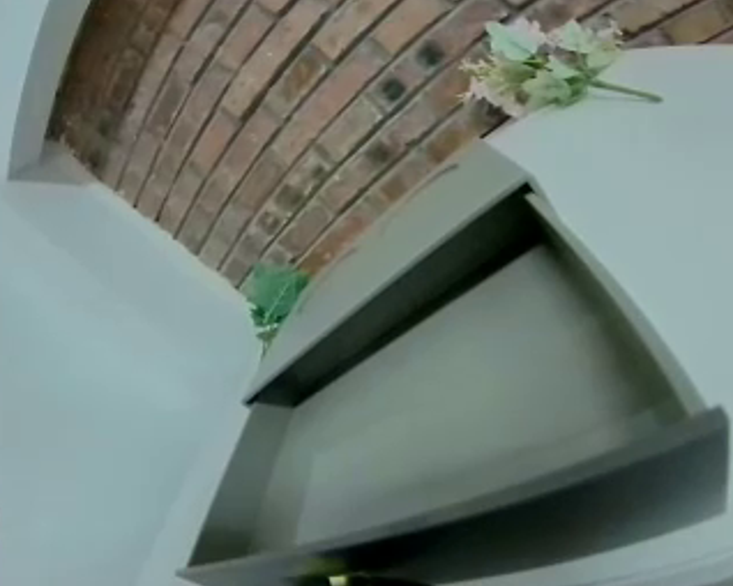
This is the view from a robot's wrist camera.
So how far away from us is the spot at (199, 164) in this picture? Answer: 650 millimetres
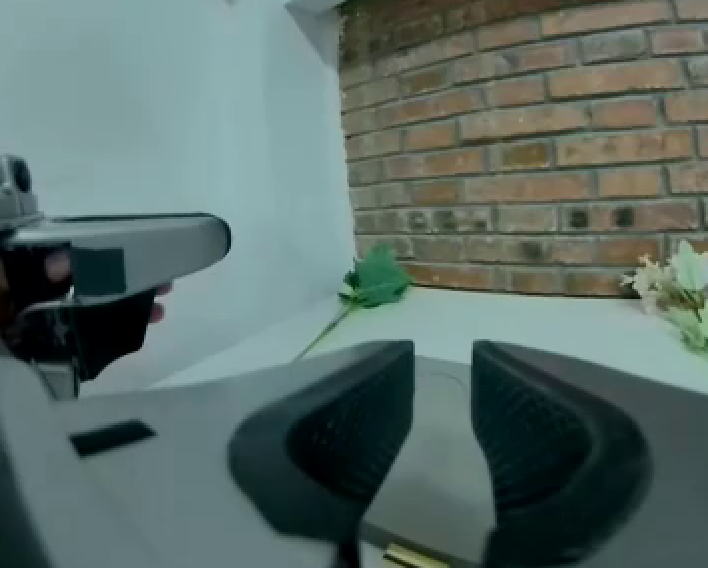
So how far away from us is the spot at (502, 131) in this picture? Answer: 437 millimetres
